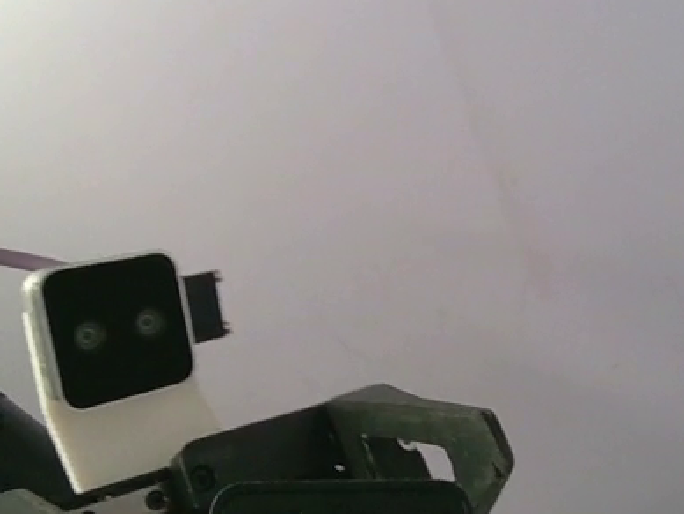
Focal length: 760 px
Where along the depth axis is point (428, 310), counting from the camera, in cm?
About 60.3 cm from the camera.

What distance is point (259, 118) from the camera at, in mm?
564 mm.

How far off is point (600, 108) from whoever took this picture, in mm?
Point (600, 108) sits about 548 mm away.

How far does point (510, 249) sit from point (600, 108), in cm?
Approximately 12.0 cm.

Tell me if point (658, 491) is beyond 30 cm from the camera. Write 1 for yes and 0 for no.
1

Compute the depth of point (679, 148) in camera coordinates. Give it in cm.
Estimated at 55.3 cm.

